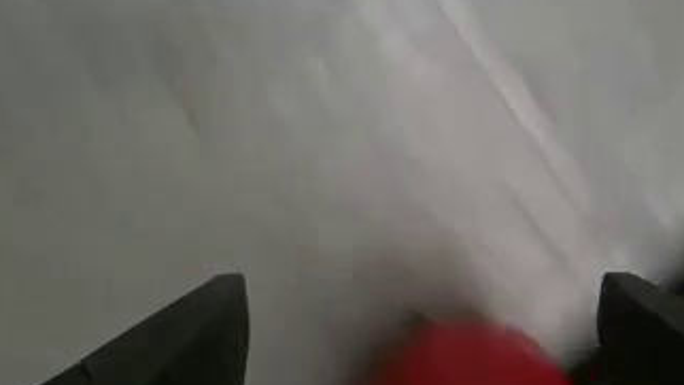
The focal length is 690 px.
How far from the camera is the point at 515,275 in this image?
9.33 inches

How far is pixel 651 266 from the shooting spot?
254mm

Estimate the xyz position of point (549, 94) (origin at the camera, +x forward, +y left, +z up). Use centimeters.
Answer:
(21.3, -6.5, 3.0)

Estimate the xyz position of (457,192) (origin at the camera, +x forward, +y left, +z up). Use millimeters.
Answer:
(217, -37, 0)

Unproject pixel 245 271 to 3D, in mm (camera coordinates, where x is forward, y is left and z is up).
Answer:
(208, 29, -24)

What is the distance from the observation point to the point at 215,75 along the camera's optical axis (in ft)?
0.601

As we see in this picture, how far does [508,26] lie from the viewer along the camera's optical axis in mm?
201

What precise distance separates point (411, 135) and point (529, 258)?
0.219 feet

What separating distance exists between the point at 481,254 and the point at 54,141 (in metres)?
0.135

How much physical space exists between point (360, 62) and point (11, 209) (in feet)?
0.330

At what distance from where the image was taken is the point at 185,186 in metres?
0.193

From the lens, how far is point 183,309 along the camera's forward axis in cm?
9.2

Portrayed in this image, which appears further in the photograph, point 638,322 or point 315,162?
point 315,162

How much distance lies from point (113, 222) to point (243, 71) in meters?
0.055

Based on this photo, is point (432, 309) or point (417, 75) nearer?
point (417, 75)

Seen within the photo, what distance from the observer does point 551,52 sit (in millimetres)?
208

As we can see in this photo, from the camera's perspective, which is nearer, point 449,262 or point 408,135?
point 408,135

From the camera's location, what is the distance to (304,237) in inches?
8.22

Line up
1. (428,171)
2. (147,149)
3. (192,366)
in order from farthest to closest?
(428,171)
(147,149)
(192,366)

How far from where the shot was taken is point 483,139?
213 mm

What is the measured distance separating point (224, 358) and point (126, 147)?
0.107 metres

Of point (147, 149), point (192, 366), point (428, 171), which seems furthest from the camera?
point (428, 171)

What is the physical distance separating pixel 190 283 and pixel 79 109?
60 mm
